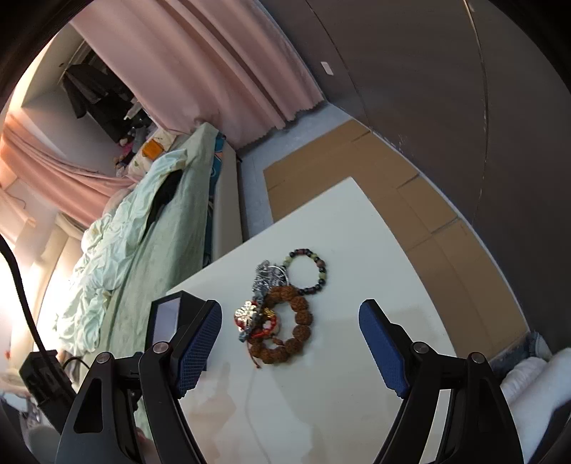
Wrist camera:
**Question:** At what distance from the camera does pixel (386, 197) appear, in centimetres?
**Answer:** The camera is 75.1 centimetres from pixel (386, 197).

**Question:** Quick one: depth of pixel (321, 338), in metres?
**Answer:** The camera is 0.212 metres from pixel (321, 338).

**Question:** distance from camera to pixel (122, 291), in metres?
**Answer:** Pixel (122, 291) sits about 0.600 metres away.

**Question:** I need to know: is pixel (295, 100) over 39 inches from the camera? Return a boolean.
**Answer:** true

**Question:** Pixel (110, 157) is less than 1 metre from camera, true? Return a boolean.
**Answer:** false

